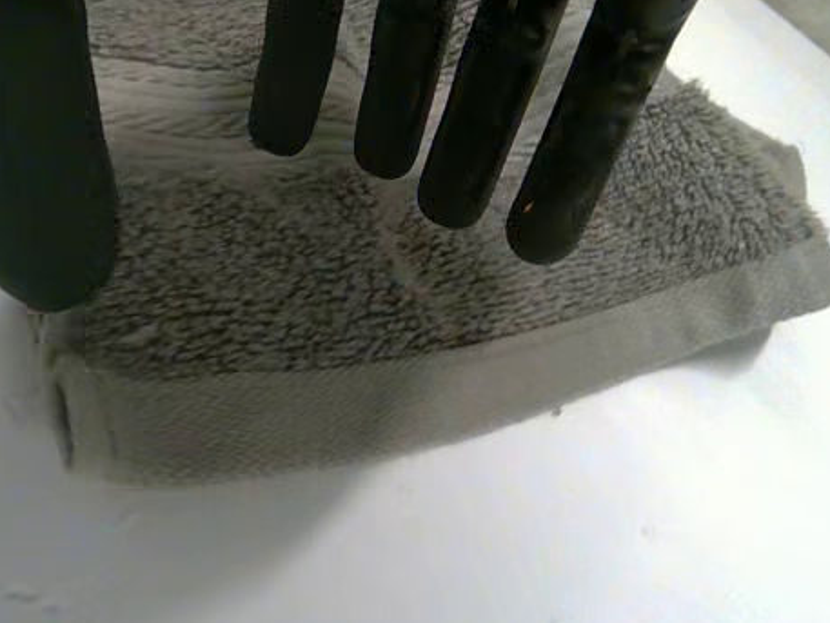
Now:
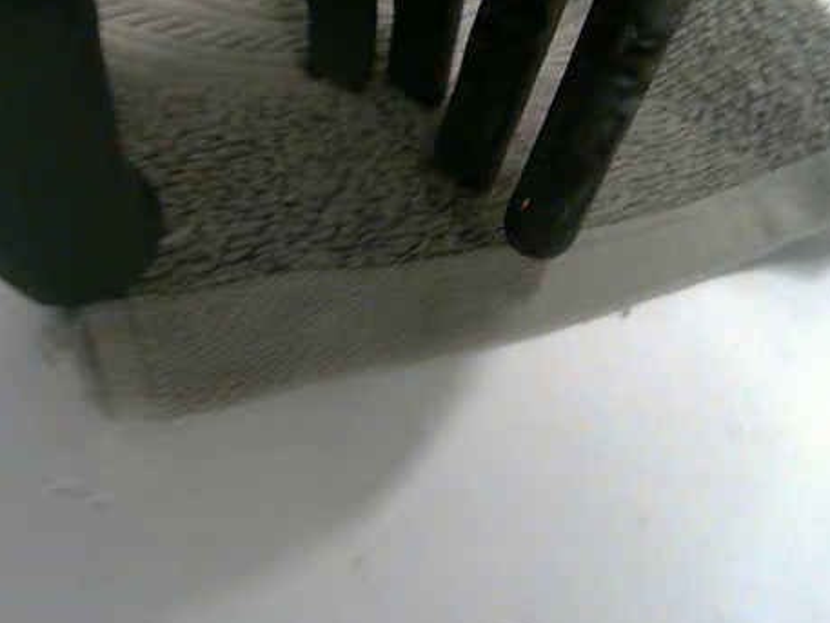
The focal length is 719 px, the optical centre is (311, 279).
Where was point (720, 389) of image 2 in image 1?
[637, 488]
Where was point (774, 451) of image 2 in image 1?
[683, 550]
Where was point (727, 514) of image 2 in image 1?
[634, 613]
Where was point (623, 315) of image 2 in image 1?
[555, 414]
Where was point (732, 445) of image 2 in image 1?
[644, 545]
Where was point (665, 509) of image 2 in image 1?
[576, 608]
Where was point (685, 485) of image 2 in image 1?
[597, 584]
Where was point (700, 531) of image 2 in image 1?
out of view
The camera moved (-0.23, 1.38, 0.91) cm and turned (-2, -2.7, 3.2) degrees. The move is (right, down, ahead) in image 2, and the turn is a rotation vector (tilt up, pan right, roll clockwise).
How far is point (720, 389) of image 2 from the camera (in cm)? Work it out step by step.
Same point in image 1: (637, 488)
Lens distortion: small
With the camera's turn undone = (637, 488) rotated by (2, 2.7, -3.2) degrees = (686, 446)
Parallax in y = 446 - 389 = 57 px
Pixels from centre = 446 - 279 = 167 px
Depth = (focal length × move down - pixels from centre × move ahead) / parallax = (719 × 1.38 - 167 × 0.91) / 57 = (992.22 - 151.97) / 57 = 840.25 / 57 = 14.7 cm
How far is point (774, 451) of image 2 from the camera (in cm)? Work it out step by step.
Same point in image 1: (683, 550)
Lens distortion: small
With the camera's turn undone = (683, 550) rotated by (2, 2.7, -3.2) degrees = (736, 506)
Parallax in y = 506 - 451 = 55 px
Pixels from centre = 506 - 279 = 227 px
Depth = (focal length × move down - pixels from centre × move ahead) / parallax = (719 × 1.38 - 227 × 0.91) / 55 = (992.22 - 206.57) / 55 = 785.65 / 55 = 14.3 cm
